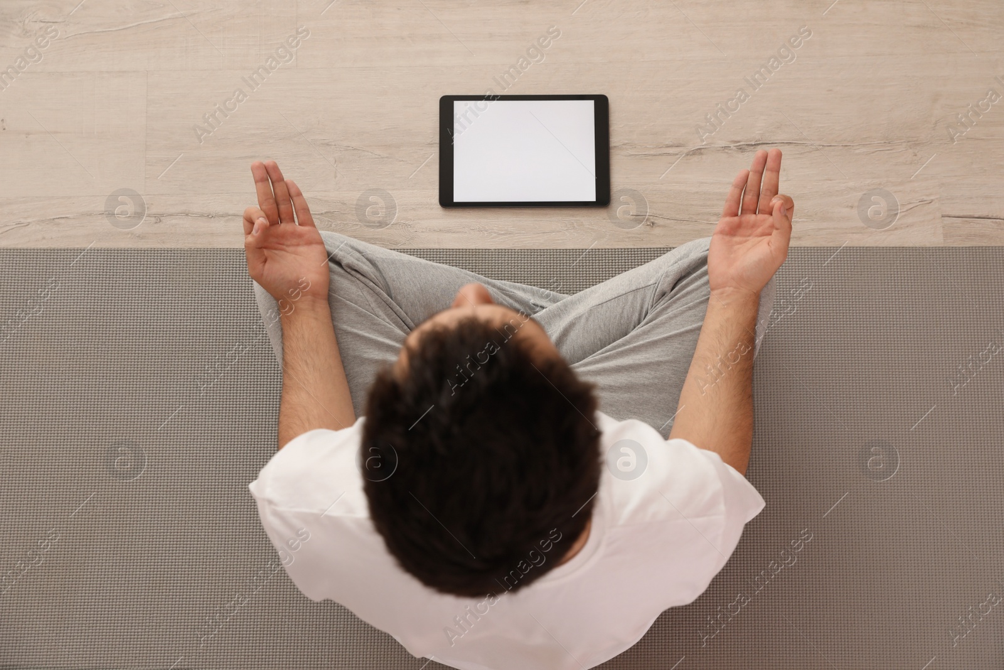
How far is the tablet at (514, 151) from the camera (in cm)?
107.3
